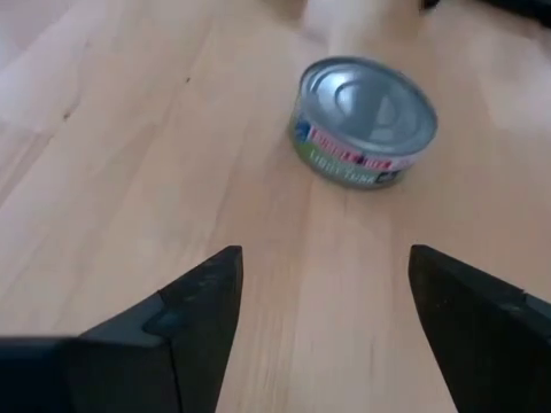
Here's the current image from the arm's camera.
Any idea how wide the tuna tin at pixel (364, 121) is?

Maybe 7.6 centimeters.

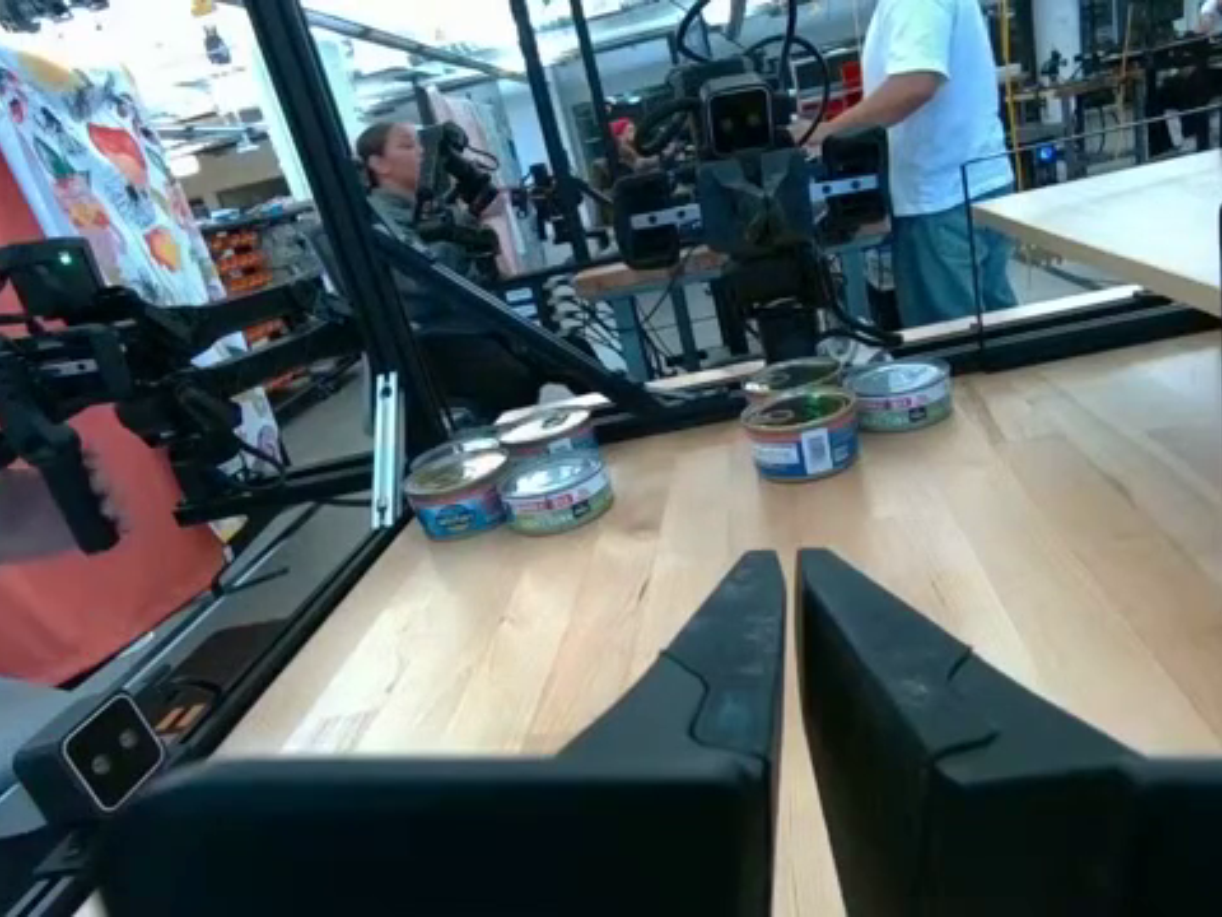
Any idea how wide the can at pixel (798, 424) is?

Maybe 7.2 centimeters.

